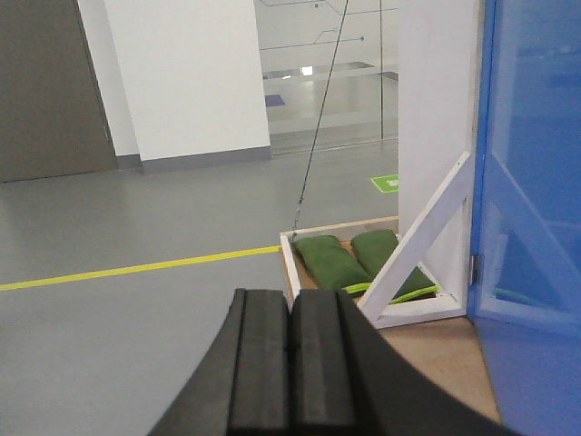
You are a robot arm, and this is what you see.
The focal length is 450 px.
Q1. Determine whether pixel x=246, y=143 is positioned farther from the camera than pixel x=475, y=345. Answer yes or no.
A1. Yes

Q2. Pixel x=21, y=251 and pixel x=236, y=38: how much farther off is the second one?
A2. Roughly 2.6 feet farther from the camera.

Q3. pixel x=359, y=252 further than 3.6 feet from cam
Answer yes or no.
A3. Yes

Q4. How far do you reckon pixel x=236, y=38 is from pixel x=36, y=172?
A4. About 6.4 feet.

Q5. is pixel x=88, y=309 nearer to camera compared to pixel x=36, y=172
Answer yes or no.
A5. Yes

